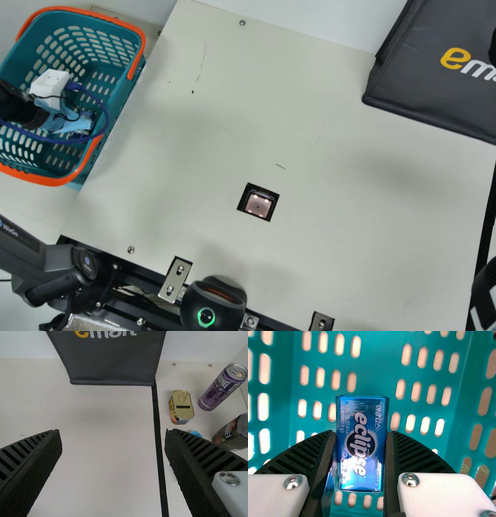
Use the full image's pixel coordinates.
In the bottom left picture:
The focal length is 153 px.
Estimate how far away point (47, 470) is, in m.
0.091
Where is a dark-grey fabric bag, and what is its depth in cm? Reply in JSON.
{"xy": [112, 364], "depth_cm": 46.3}
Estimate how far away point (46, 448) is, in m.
0.090
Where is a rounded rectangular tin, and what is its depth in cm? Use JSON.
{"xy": [181, 406], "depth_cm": 45.6}
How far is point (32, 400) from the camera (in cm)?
51.1
